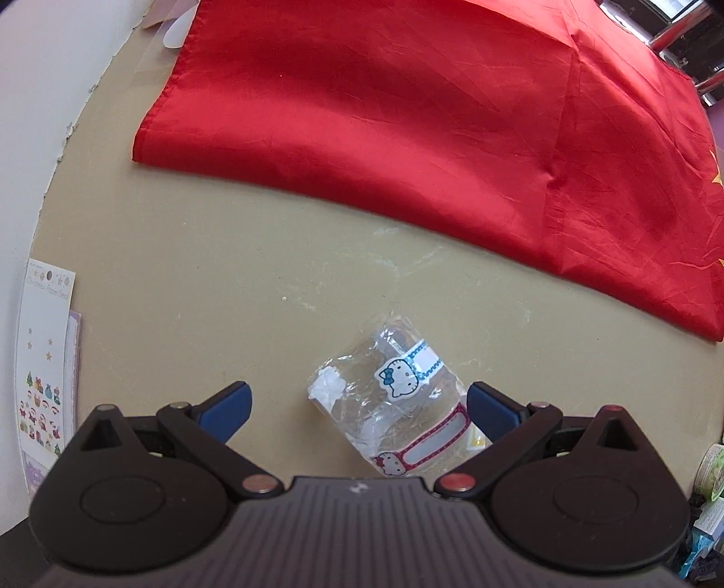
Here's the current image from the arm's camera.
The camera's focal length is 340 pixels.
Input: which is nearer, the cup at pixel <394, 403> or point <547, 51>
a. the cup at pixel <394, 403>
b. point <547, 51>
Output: a.
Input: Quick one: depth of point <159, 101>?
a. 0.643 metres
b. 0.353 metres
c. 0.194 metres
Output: c.
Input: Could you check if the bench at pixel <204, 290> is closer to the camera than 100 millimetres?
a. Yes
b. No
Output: b.
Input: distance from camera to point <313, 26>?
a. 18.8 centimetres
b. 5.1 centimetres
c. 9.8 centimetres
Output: a.
